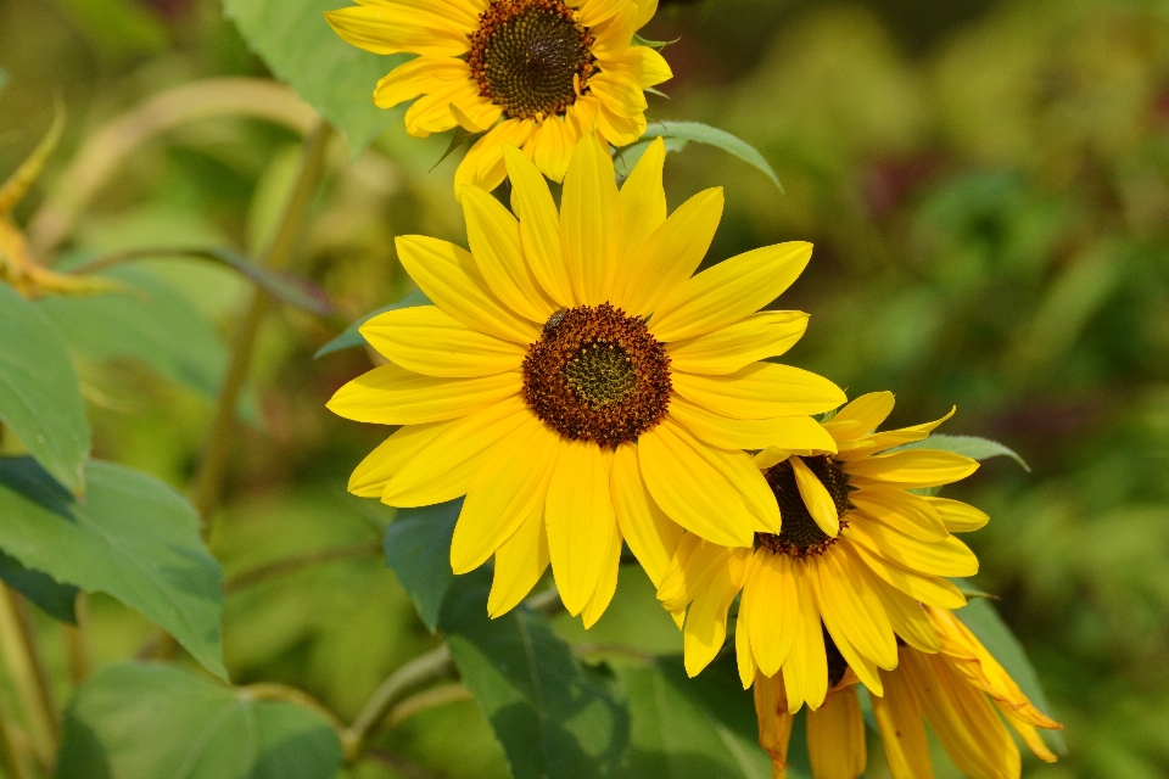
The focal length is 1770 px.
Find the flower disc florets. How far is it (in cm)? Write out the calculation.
Pixel: (598, 375)
Opposite edges: (531, 347), (669, 405)
Size in pixels = √((669 - 531)² + (405 - 347)²) = 150 px
True size ≈ 3.2 cm
Depth = focal length × true size / size in pixels = 1770 × 3.2 / 150 = 37.8 cm
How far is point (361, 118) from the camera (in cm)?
43.2
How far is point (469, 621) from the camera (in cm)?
40.1
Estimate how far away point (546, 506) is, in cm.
35.8
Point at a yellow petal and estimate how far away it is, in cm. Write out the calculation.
Pixel: (419, 396)
Opposite edges: (329, 401), (521, 386)
Size in pixels = √((521 - 329)² + (401 - 386)²) = 193 px
True size ≈ 3.9 cm
Depth = focal length × true size / size in pixels = 1770 × 3.9 / 193 = 35.8 cm
